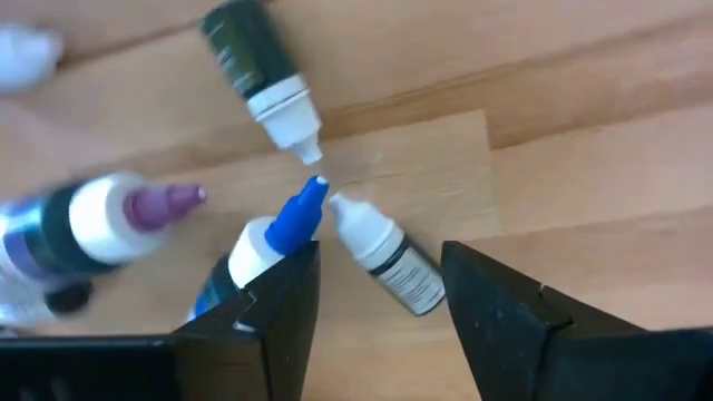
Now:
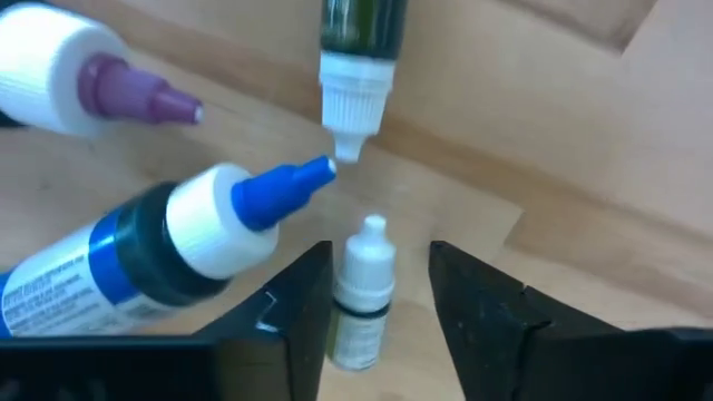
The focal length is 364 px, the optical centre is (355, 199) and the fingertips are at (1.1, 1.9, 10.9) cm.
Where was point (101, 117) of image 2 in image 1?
[154, 231]
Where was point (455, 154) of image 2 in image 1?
[399, 105]
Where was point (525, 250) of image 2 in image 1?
[514, 141]
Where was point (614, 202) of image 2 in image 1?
[555, 53]
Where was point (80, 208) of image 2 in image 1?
[181, 302]
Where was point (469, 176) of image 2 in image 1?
[422, 114]
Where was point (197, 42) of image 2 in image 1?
[188, 147]
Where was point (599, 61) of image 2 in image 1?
out of view
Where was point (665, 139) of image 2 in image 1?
out of view
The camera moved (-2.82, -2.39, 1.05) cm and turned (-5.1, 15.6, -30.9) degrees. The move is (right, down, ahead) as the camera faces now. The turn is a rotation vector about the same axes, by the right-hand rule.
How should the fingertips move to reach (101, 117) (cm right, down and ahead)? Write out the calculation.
Same point in image 1: (154, 231)
Lens distortion: small
With the camera's turn undone = (154, 231) rotated by (5.1, -15.6, 30.9) degrees = (25, 40)
Shift in y = 40 - 117 = -77 px
Pixels from centre = 40 - 199 = -159 px
Depth = (focal length * move down - pixels from centre * move ahead) / shift = (364 * (-2.39) - (-159) * 1.05) / (-77) = (-869.96 - (-166.95)) / (-77) = -703.01 / (-77) = 9.1 cm
Right of the camera = (x - centre x) * depth / focal length = (101 - 355) * 9.1 / 364 = -6.4 cm
Down from the camera = (y - centre y) * depth / focal length = (117 - 199) * 9.1 / 364 = -2.0 cm
From the fingertips = (right, down, depth) - fingertips = (-6.4, -2.0, 9.1) - (1.1, 1.9, 10.9) = (-7.5, -3.9, -1.8) cm
Would closing now pinch that exact spot? no
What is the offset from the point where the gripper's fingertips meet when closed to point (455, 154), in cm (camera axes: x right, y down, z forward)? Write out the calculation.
Same point in image 1: (399, 105)
Lens distortion: small
With the camera's turn undone = (399, 105) rotated by (5.1, -15.6, 30.9) degrees = (355, 83)
Shift in x = 355 - 455 = -100 px
Pixels from centre = 355 - 355 = 0 px
Depth = (focal length * move right - pixels from centre * move ahead) / shift = (364 * (-2.82) - 0 * 1.05) / (-100) = (-1026.48 - 0) / (-100) = -1026.48 / (-100) = 10.3 cm
Right of the camera = (x - centre x) * depth / focal length = (455 - 355) * 10.3 / 364 = 2.8 cm
Down from the camera = (y - centre y) * depth / focal length = (154 - 199) * 10.3 / 364 = -1.3 cm
From the fingertips = (right, down, depth) - fingertips = (2.8, -1.3, 10.3) - (1.1, 1.9, 10.9) = (1.7, -3.2, -0.6) cm
Would closing now pinch that exact spot? no
